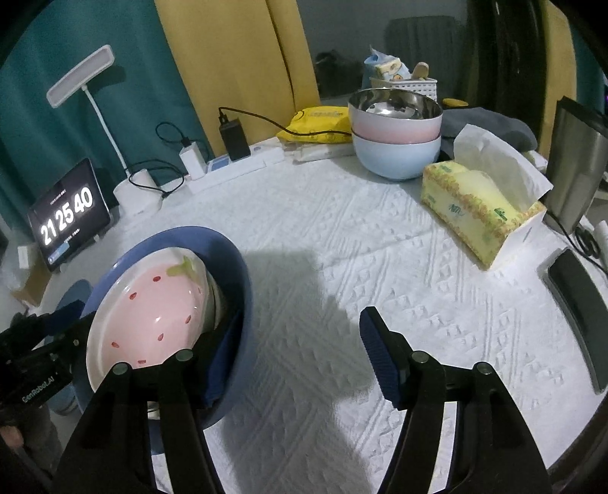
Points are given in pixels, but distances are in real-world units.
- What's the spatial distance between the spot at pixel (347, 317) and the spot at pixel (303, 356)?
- about 0.046 m
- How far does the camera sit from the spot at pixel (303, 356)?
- about 0.163 m
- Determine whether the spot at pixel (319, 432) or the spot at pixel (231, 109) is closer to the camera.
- the spot at pixel (319, 432)
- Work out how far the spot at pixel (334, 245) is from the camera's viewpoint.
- about 0.231 m
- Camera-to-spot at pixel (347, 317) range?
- about 0.176 m
